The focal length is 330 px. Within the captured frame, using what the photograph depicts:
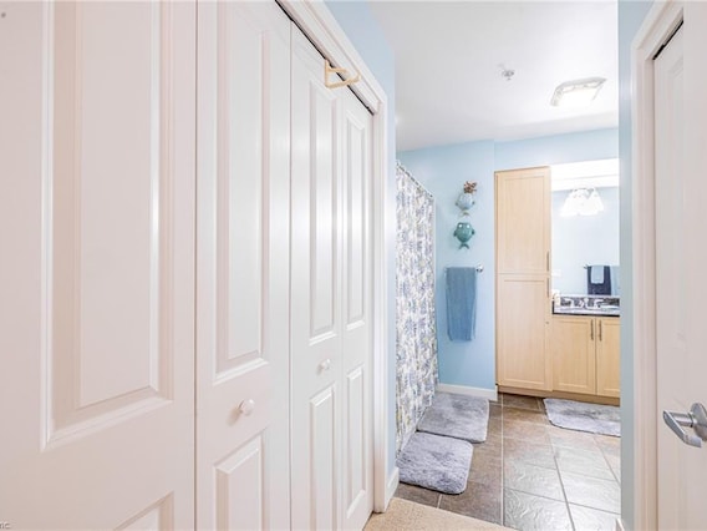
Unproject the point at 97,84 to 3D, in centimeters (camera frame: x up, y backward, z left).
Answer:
(29, -54, 40)

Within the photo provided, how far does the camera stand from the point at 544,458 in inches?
87.3

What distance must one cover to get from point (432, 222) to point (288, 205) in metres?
2.73

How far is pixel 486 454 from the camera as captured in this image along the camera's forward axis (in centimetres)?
229

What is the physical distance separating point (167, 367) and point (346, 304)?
854 millimetres

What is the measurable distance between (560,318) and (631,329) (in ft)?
6.91

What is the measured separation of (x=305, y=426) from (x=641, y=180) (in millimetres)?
1529

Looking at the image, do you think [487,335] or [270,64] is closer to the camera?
[270,64]

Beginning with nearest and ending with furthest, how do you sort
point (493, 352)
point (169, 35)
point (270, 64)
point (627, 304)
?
point (169, 35)
point (270, 64)
point (627, 304)
point (493, 352)

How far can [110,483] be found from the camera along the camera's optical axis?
0.55 metres

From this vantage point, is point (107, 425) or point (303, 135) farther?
point (303, 135)

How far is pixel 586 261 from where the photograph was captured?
3712 mm

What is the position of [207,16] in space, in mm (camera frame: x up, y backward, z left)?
(546, -739, 319)

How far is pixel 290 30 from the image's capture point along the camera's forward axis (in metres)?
1.06

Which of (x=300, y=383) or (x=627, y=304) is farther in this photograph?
(x=627, y=304)

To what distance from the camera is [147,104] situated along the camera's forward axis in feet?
2.02

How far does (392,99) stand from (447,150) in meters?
1.82

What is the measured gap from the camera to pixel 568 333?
3182mm

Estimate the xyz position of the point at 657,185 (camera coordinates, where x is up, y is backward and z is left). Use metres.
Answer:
(0.29, -1.17, -1.12)

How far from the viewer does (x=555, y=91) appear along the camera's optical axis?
8.10 ft

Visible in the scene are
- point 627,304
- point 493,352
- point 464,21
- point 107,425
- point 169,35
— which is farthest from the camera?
point 493,352

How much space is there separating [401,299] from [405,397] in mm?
720

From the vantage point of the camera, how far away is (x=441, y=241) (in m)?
3.58
